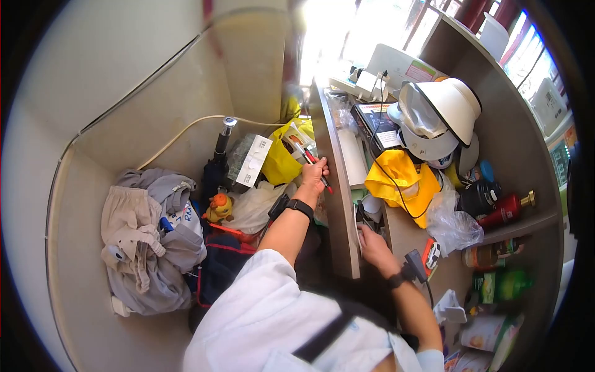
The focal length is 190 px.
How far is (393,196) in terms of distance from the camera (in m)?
0.395

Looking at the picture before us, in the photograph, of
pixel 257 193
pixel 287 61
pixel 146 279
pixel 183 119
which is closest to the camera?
pixel 146 279

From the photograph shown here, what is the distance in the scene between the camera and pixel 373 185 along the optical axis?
419 millimetres

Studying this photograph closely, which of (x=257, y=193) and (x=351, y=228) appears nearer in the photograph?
(x=351, y=228)

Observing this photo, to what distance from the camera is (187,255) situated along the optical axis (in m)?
0.398

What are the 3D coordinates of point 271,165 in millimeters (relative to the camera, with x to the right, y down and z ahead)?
(-77, -99, 752)

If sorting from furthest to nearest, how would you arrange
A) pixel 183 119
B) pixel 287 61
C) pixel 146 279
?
1. pixel 287 61
2. pixel 183 119
3. pixel 146 279

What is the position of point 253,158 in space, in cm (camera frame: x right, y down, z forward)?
(-12.5, -10.7, 61.3)

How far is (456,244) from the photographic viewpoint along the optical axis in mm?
307

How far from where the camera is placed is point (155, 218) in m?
0.371

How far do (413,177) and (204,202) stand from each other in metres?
0.792

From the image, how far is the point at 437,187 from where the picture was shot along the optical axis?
0.407 metres

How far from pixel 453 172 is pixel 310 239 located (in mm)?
722

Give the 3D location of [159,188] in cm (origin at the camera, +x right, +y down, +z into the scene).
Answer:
(-35.0, -0.7, 41.9)

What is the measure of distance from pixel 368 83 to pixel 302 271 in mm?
934

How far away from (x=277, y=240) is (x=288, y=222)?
45mm

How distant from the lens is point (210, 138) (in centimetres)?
62.3

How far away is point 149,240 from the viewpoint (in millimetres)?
304

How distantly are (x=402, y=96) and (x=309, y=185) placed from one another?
356 millimetres

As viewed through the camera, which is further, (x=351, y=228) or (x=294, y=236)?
(x=351, y=228)

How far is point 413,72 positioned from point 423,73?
0.041m

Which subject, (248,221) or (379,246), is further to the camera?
(248,221)

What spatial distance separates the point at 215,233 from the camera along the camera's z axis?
77.8cm
